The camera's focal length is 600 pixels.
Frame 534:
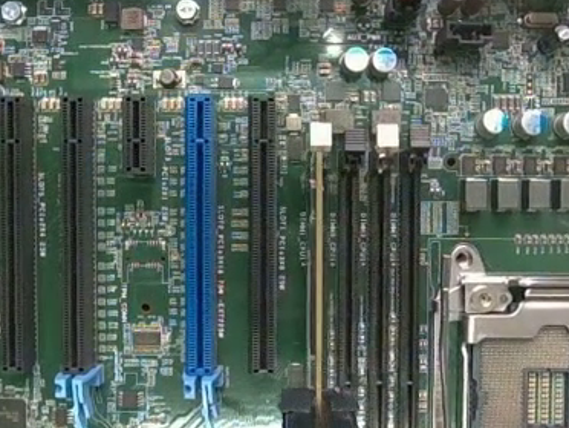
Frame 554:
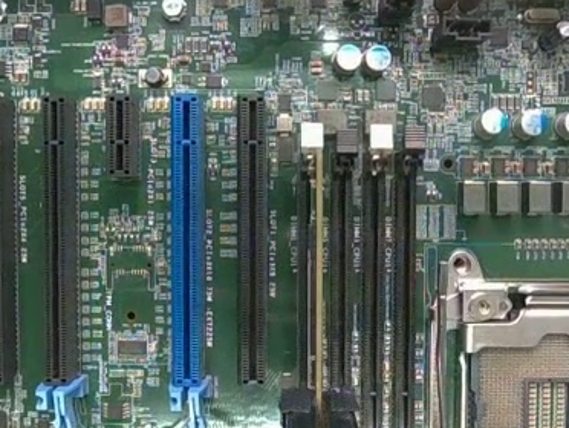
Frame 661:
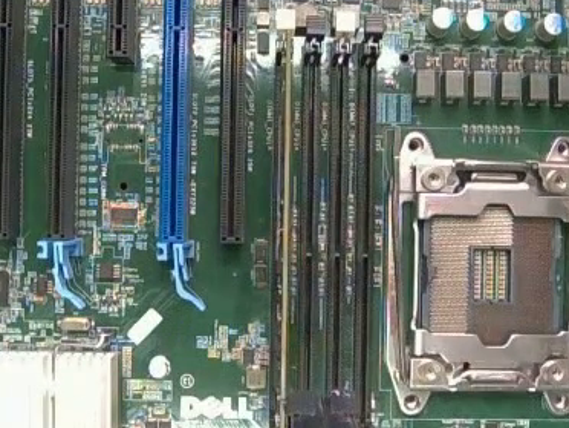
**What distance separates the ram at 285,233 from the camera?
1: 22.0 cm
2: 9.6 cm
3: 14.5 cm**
1

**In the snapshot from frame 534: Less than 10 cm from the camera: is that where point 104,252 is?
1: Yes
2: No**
2

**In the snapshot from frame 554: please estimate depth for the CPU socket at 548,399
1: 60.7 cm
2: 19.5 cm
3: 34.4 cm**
2

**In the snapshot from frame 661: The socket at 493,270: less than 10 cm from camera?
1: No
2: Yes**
1

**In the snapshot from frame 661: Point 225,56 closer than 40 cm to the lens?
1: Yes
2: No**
1

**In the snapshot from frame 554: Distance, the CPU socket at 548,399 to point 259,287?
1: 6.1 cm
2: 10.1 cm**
2

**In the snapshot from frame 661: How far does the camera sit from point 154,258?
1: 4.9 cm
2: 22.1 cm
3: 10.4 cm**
2

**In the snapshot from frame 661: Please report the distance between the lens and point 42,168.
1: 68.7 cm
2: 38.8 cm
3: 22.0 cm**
3

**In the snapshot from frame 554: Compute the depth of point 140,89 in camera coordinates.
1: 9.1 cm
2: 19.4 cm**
2

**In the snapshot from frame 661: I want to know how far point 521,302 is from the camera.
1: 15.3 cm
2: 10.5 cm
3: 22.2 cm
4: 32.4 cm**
3

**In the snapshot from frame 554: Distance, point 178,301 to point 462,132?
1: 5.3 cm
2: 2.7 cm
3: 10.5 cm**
3

